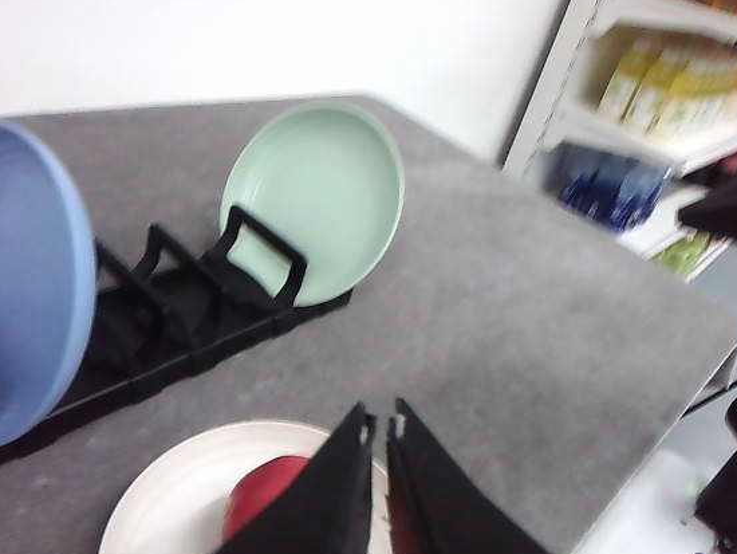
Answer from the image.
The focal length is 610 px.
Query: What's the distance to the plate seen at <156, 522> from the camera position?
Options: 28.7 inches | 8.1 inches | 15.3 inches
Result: 15.3 inches
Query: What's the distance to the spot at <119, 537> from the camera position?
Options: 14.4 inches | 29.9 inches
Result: 14.4 inches
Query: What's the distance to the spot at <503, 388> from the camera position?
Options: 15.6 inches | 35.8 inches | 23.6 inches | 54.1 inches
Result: 23.6 inches
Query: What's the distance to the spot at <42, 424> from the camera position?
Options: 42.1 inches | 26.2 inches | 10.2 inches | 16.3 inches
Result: 16.3 inches
